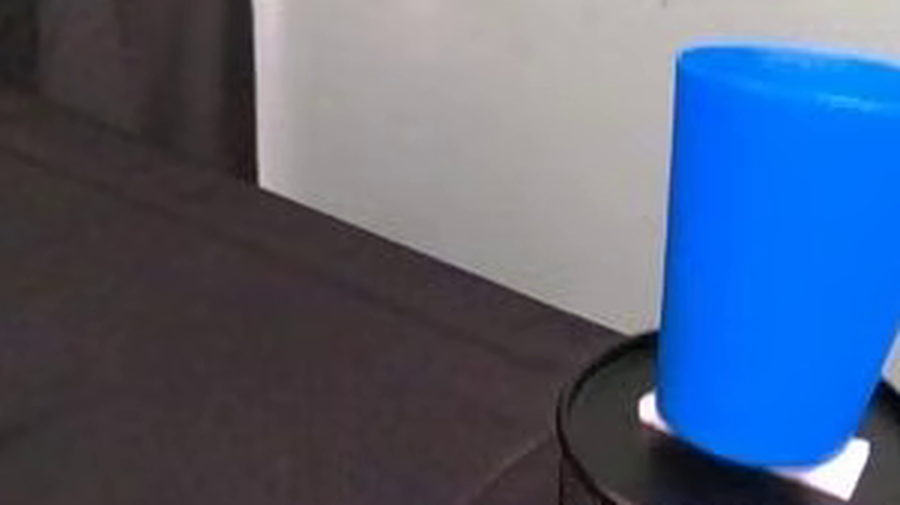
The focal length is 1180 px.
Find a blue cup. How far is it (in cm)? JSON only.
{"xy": [820, 162], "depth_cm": 22.0}
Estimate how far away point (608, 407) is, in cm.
28.7
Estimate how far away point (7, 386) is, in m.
0.471
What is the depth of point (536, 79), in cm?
82.6
